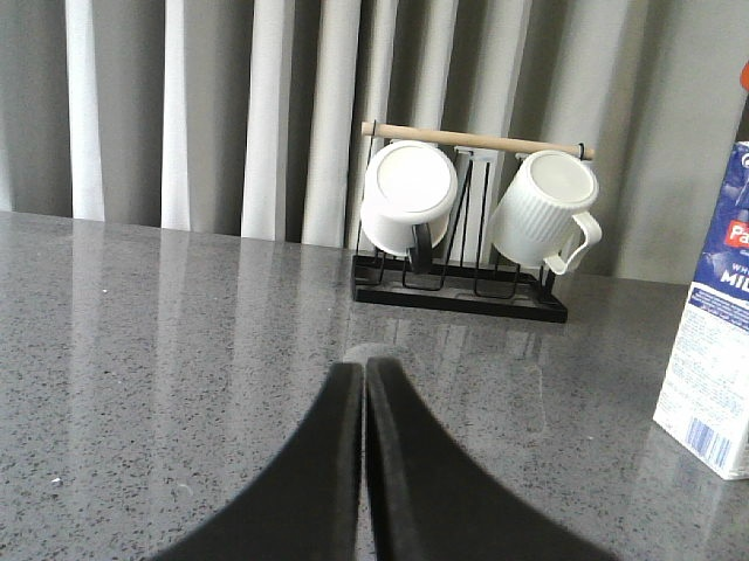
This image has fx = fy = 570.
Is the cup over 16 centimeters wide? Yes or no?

no

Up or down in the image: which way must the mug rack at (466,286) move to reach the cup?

up

